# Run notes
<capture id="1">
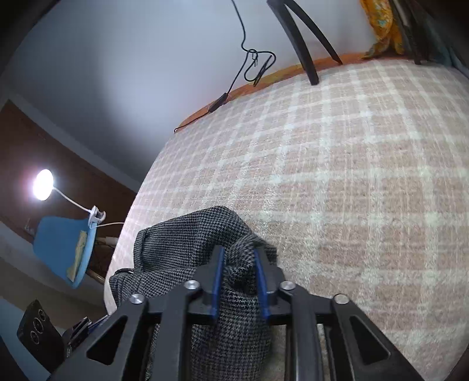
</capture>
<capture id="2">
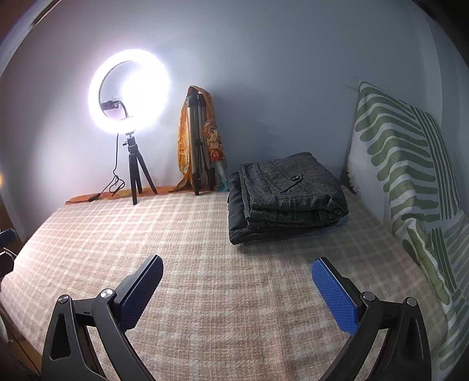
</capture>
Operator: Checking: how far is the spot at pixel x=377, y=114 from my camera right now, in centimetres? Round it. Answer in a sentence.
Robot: The camera is 44 cm from the spot at pixel x=377, y=114.
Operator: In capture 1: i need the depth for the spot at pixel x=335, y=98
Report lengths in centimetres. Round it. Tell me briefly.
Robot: Roughly 17 cm from the viewpoint.
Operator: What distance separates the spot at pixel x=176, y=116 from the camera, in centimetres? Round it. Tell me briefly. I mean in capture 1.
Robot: Somewhere near 53 cm.
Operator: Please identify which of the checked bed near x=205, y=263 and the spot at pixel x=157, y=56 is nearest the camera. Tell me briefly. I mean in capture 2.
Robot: Closer: the checked bed near x=205, y=263
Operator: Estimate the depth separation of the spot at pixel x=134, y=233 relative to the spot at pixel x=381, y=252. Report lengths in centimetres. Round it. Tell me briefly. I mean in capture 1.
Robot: Roughly 28 cm farther from the camera.
